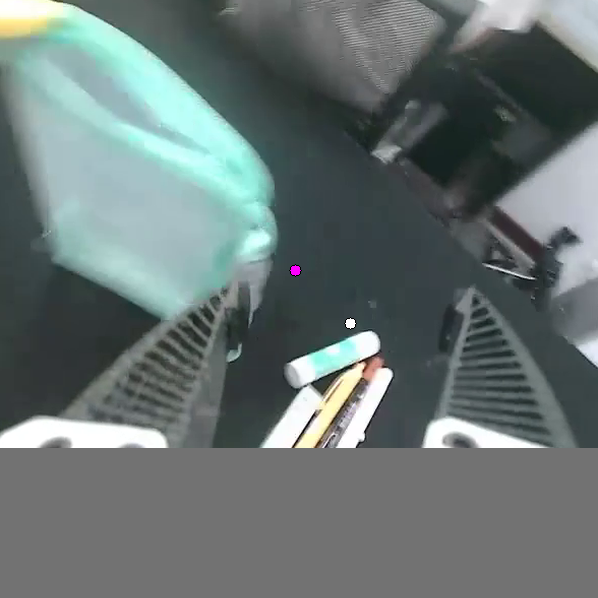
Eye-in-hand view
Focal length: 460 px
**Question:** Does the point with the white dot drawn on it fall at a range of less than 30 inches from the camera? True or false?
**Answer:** true

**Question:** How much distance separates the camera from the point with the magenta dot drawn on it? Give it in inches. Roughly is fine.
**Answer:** 16 inches

